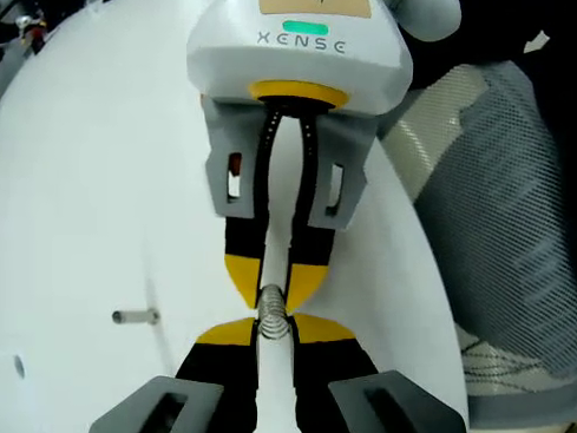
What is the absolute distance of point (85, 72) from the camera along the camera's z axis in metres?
0.35

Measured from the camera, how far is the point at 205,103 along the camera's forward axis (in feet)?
0.34

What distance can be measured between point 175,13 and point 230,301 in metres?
0.62

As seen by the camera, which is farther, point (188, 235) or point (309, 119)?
point (188, 235)

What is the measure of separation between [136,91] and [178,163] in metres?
0.18

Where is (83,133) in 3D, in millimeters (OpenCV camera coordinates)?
(-322, -126, 281)

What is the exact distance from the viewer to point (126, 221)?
0.23 m

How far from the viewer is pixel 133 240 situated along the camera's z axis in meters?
0.23

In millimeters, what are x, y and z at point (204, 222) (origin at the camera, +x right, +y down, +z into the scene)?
(-80, 6, 232)

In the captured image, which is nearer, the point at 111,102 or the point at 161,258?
the point at 161,258

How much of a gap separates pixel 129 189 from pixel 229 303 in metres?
0.17

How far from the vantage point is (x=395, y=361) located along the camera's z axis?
18.7cm

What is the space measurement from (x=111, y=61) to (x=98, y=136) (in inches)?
8.97

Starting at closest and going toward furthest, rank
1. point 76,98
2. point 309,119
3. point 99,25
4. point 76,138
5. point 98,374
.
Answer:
point 309,119 < point 98,374 < point 76,138 < point 76,98 < point 99,25

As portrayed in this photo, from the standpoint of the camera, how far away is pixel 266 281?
0.21 m

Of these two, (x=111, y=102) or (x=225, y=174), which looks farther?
(x=111, y=102)

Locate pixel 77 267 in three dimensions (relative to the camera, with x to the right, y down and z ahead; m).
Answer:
(-0.247, 0.066, 0.214)

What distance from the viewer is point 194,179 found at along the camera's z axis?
0.812 ft

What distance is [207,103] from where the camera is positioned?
102 millimetres

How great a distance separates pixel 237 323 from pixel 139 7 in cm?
86.3

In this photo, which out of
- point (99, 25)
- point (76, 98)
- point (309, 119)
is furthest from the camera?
point (99, 25)

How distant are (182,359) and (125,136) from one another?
28.2 centimetres

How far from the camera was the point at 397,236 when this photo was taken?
22.4cm
